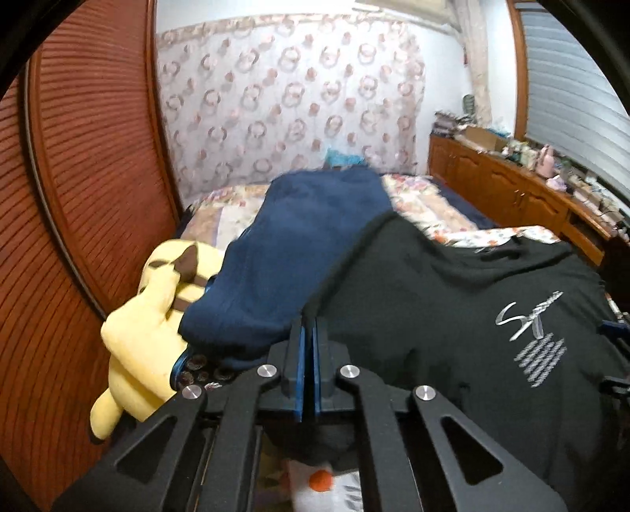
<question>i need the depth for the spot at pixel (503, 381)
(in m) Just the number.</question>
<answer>0.156</answer>
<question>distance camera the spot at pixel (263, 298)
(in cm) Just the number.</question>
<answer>14.8</answer>
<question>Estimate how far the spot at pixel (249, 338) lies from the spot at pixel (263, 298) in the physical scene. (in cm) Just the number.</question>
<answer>2.9</answer>
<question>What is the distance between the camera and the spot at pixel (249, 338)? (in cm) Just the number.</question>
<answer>12.8</answer>
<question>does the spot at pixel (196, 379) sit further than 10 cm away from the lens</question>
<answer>yes</answer>
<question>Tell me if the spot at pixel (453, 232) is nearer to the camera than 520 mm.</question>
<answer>no</answer>
